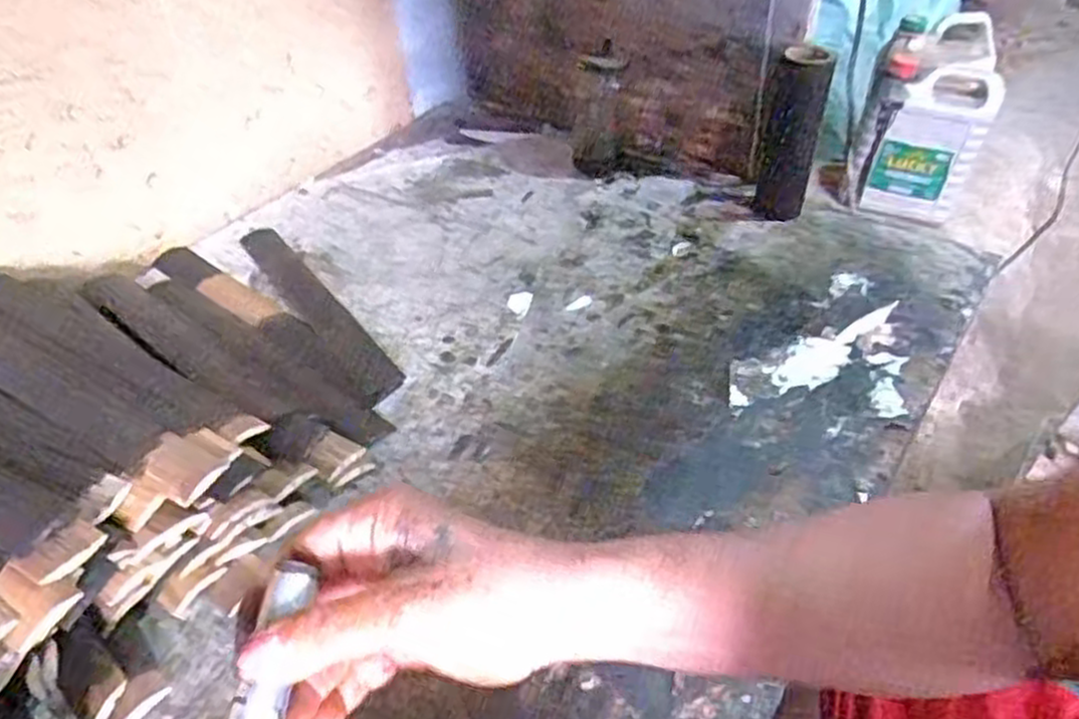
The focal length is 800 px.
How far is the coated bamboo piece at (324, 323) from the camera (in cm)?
81.2
